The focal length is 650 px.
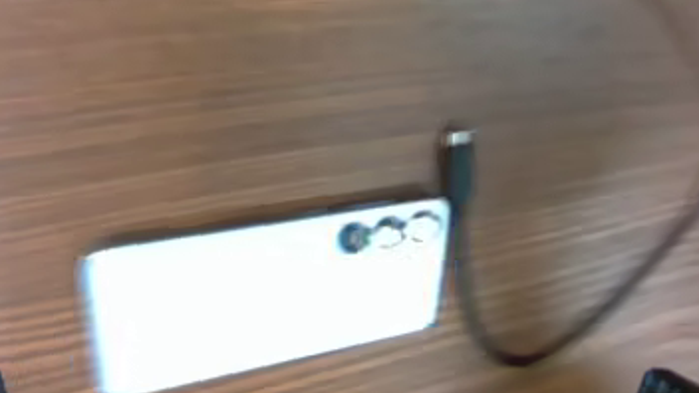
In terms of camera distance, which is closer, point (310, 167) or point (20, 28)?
point (20, 28)

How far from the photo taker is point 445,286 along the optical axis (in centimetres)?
30.4

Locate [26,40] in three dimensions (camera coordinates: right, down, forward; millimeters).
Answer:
(-98, -48, 191)

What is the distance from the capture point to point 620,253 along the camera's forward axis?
1.126 ft

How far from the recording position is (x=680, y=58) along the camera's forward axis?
29.9 cm

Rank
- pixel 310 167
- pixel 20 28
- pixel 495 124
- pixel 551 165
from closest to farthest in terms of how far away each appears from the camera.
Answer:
pixel 20 28, pixel 310 167, pixel 495 124, pixel 551 165

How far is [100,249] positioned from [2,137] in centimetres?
5.2

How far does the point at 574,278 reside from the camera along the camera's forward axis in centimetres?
33.7

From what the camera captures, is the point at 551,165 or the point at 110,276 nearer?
the point at 110,276

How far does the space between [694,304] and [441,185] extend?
0.212 m

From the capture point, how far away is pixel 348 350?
0.977 ft

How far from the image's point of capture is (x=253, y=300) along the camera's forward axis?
263 mm

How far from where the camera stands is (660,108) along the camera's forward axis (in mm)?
307

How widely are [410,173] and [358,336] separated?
8.0cm

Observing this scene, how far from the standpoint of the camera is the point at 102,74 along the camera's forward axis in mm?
204

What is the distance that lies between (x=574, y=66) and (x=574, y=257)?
0.103 metres

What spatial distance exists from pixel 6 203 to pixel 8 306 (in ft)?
0.134

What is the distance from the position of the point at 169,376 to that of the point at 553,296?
7.64 inches

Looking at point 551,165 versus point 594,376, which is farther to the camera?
point 594,376

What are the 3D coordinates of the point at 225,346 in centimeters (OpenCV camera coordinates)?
(-5.2, 6.2, 26.7)

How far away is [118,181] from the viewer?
221 mm

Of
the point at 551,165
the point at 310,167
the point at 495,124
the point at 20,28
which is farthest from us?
the point at 551,165

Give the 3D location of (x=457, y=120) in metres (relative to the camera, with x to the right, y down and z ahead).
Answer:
(0.044, -0.032, 0.265)
